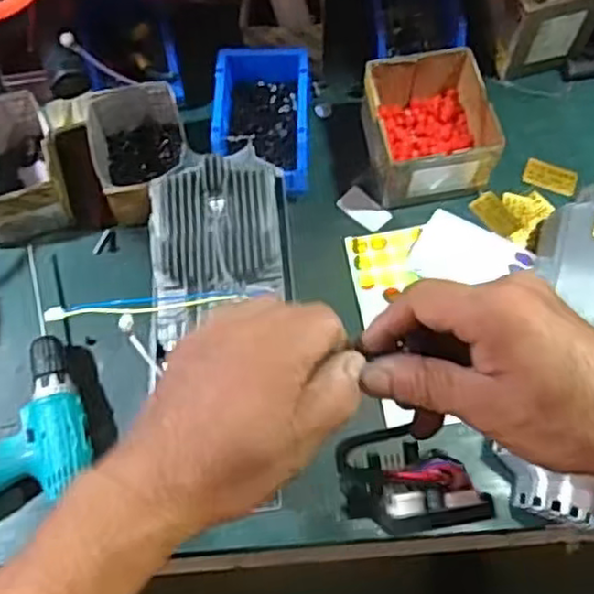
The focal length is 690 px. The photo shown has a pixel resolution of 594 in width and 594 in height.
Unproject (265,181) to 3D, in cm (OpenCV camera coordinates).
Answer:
(-3.0, -11.1, 66.7)

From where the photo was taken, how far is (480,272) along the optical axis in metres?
0.83

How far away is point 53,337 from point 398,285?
15.88 inches

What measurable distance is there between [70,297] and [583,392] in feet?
2.19

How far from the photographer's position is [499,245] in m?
0.85

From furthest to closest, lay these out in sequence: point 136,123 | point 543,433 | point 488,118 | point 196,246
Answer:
point 136,123
point 488,118
point 196,246
point 543,433

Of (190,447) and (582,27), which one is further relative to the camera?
(582,27)

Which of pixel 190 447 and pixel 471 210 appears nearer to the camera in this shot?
pixel 190 447

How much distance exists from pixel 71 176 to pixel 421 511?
73.0 centimetres

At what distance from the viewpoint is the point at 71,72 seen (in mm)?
832

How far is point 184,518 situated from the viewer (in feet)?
1.03

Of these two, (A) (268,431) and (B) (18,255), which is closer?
(A) (268,431)

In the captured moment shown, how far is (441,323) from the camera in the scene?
1.055ft

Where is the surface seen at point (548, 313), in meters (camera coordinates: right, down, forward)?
(0.109, 0.007, 0.304)

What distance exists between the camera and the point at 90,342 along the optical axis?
812 millimetres

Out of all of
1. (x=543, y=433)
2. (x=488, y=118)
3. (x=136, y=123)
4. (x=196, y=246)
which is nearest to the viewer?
(x=543, y=433)

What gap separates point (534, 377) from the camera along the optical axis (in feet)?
0.97

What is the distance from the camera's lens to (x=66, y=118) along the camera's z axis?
91.8 cm

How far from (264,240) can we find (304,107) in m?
0.25

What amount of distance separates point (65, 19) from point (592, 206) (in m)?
0.71

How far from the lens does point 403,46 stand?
0.96 m

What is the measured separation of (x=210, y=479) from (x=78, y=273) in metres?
0.58

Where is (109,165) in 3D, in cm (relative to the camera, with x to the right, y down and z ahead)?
(-23.8, -16.8, 87.6)
